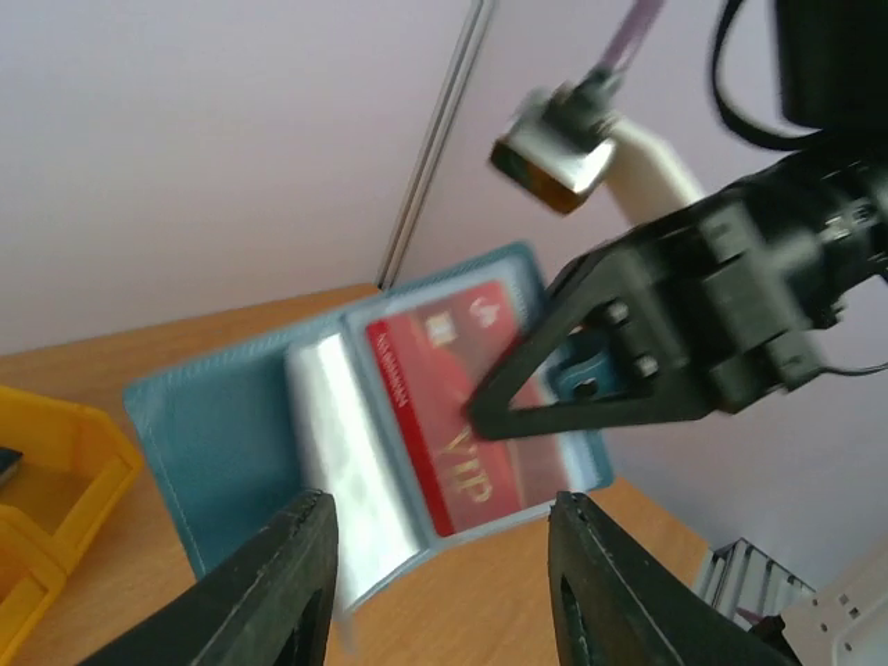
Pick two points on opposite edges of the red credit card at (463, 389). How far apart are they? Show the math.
True span ≈ 8.5 cm
Opposite edges: (433, 301), (507, 514)
Span in the image = √((507 − 433)² + (514 − 301)²) = 225 px
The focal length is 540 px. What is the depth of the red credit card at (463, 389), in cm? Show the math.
Depth = focal length × true span ÷ span in the image = 540 × 8.5 ÷ 225 = 20.4 cm
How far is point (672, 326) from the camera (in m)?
0.181
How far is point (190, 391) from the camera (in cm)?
16.8
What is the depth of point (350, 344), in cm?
20.2
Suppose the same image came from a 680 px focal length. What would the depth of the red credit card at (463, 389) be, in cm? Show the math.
Depth = focal length × true span ÷ span in the image = 680 × 8.5 ÷ 225 = 25.7 cm
